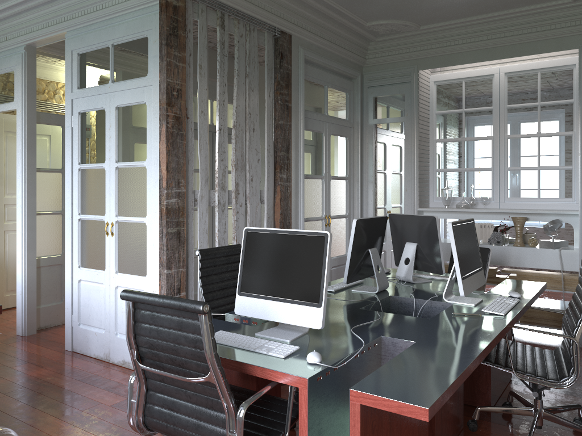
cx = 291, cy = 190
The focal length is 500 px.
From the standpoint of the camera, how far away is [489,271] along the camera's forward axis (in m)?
4.91

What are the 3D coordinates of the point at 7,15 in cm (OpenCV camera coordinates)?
(-255, -158, 454)

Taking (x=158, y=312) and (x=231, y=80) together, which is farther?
(x=231, y=80)

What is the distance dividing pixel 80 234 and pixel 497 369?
3.41 m

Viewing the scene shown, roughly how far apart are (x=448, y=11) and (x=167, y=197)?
9.91 ft

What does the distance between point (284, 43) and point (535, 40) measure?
7.67ft

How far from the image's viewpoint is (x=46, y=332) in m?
4.91

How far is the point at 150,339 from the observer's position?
1.87 m

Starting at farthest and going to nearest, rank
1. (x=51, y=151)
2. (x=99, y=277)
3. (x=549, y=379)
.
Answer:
1. (x=51, y=151)
2. (x=99, y=277)
3. (x=549, y=379)

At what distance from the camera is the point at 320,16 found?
461cm

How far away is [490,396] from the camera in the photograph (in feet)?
10.4

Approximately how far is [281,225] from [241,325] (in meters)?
1.93

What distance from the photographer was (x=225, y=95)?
3.83 meters

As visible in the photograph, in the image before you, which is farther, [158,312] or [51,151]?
[51,151]

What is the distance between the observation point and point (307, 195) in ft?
15.8

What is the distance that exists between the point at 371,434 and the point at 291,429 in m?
1.36

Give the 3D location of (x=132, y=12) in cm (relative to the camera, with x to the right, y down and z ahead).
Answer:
(-123, -138, 391)

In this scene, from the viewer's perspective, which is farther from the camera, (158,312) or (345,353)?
(345,353)

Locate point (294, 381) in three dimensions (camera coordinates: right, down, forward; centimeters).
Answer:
(1, 69, 180)

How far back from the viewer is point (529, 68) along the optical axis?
501cm

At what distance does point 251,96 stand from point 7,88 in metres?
2.66

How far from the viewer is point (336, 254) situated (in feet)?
17.3

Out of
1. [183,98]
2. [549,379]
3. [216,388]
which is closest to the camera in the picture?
[216,388]
